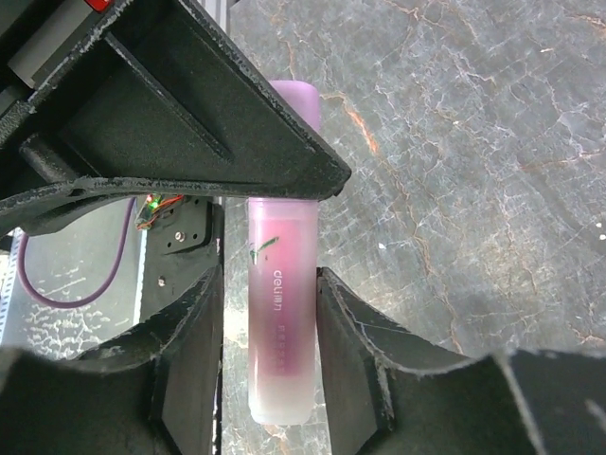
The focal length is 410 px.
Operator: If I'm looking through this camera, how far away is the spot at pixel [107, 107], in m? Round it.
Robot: 0.12 meters.
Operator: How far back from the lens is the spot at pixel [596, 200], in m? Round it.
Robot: 0.25 meters.
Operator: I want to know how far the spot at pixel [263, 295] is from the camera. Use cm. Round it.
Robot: 14 centimeters.
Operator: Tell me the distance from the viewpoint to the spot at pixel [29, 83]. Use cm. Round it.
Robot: 10 centimeters.
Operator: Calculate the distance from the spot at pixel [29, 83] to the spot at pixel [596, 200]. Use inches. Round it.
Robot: 11 inches.
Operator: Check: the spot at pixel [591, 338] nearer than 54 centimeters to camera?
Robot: Yes.
